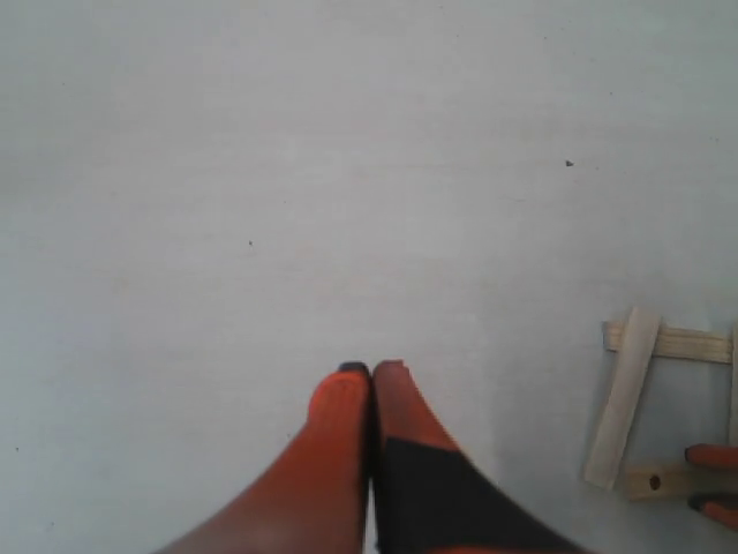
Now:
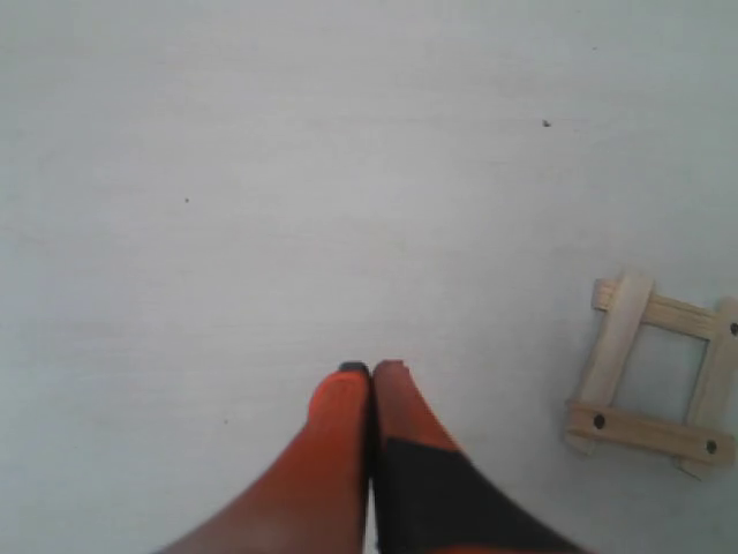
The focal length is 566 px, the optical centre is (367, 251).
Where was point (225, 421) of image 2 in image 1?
[287, 431]
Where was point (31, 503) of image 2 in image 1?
[124, 501]
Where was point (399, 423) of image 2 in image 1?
on the gripper
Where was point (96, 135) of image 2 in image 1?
[176, 183]
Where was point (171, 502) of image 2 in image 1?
hidden
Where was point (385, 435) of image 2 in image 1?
on the gripper
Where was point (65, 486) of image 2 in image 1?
[152, 486]
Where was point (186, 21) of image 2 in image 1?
[249, 82]
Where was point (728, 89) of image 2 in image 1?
out of view
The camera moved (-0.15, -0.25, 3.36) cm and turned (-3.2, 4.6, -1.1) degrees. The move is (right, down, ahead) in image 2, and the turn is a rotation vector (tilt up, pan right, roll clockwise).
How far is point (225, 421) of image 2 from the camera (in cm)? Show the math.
Match in image 1: (287, 431)
Lens distortion: small
With the camera's turn undone = (287, 431) rotated by (3.2, -4.6, 1.1) degrees = (239, 397)
Shift in y = 397 - 421 = -24 px
Pixels from centre = 397 - 251 = 146 px
Depth = (focal length · move down - pixels from centre · move ahead) / shift = (566 · (-0.25) - 146 · 3.36) / (-24) = (-141.5 - 490.56) / (-24) = -632.06 / (-24) = 26.3 cm
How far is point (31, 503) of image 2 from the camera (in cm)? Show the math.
Match in image 1: (124, 501)
Lens distortion: small
With the camera's turn undone = (124, 501) rotated by (3.2, -4.6, 1.1) degrees = (70, 468)
Shift in x = 70 - 31 = 39 px
Pixels from centre = 70 - 367 = -297 px
Depth = (focal length · move right - pixels from centre · move ahead) / shift = (566 · (-0.15) - (-297) · 3.36) / 39 = (-84.9 - (-997.92)) / 39 = 913.02 / 39 = 23.4 cm
